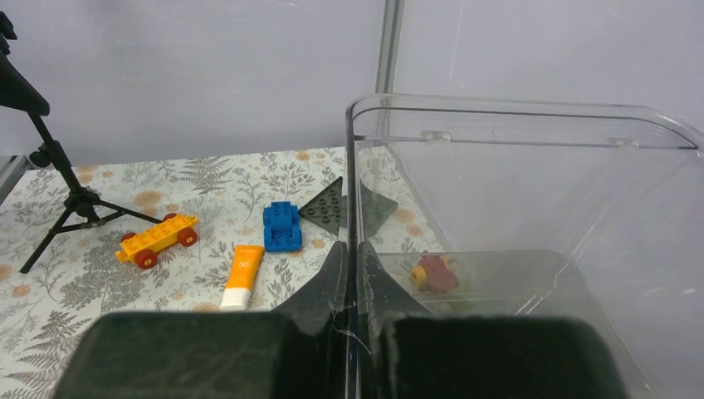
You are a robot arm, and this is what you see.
### Tell me the distance from the viewpoint to the surface at 79,92. (in m) Use a full sentence.
The z-distance from the camera to the surface at 79,92 is 0.645 metres.

### How far is the surface at 336,149 from the surface at 43,83? (in m) Use a full sentence.
distance from the surface at 336,149 to the surface at 43,83 is roughly 0.541 metres

### Is it the surface at 75,159 or the surface at 274,258 that's closer to the camera? Use a full sentence.
Of the surface at 274,258 and the surface at 75,159, the one nearer the lens is the surface at 274,258.

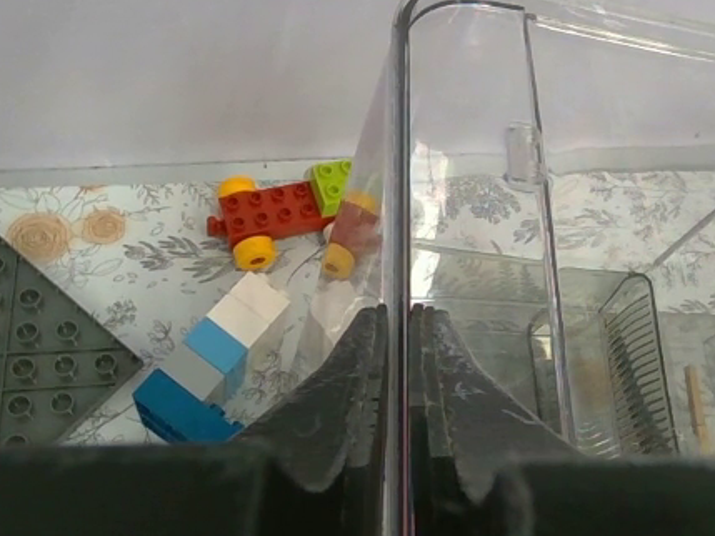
### Tell me the distance from the viewpoint to the surface at 45,143. (in m) Use a full sentence.
The z-distance from the camera to the surface at 45,143 is 0.486 metres.

### How far is the surface at 617,373 from the surface at 330,383? (in m) Use a full sentence.
distance from the surface at 617,373 to the surface at 330,383 is roughly 0.272 metres

### Is it the surface at 617,373 or the surface at 365,27 that's closer to the camera? Use a full sentence.
Of the surface at 365,27 and the surface at 617,373, the one nearer the lens is the surface at 617,373.

